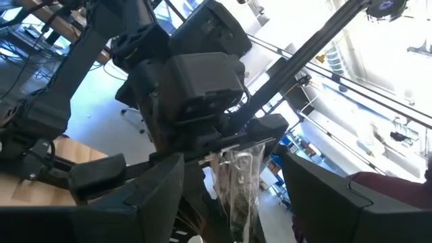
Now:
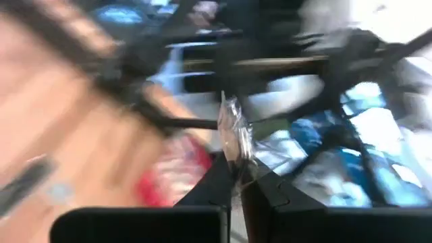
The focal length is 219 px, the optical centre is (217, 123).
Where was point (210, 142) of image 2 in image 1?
hidden
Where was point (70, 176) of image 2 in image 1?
out of view
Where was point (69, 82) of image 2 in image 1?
out of view
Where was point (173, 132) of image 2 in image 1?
hidden
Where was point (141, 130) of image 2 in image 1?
[52, 200]
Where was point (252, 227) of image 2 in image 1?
on the gripper
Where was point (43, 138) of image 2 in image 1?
out of view
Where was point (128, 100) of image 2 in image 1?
[24, 168]
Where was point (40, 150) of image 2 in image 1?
out of view
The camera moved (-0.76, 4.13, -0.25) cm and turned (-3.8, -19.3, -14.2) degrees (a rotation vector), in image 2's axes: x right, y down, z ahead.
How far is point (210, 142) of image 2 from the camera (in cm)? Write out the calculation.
Same point in image 1: hidden, so can't triangulate
Depth by eye ≈ 79.6 cm
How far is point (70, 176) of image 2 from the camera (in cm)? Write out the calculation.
Same point in image 1: out of view, so can't triangulate
Depth by eye ≈ 37.4 cm
